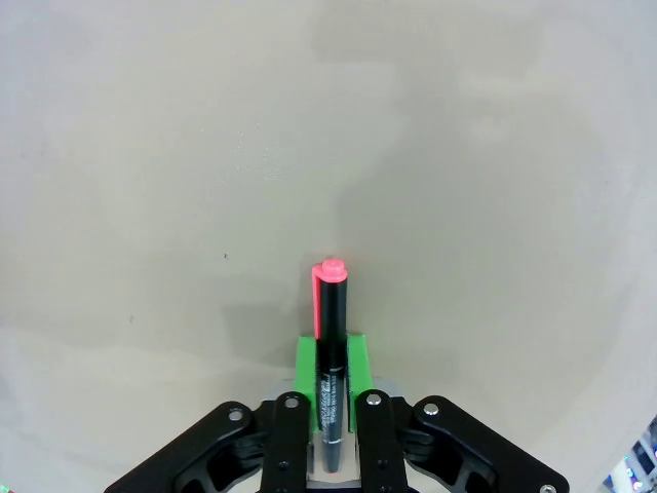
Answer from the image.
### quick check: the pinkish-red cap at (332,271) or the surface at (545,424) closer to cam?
Closer: the pinkish-red cap at (332,271)

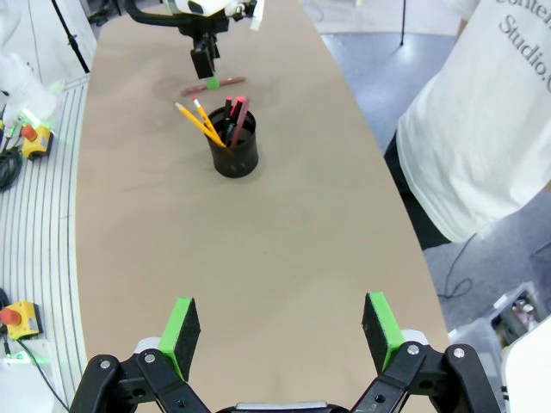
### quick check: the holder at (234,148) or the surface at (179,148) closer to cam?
Closer: the holder at (234,148)

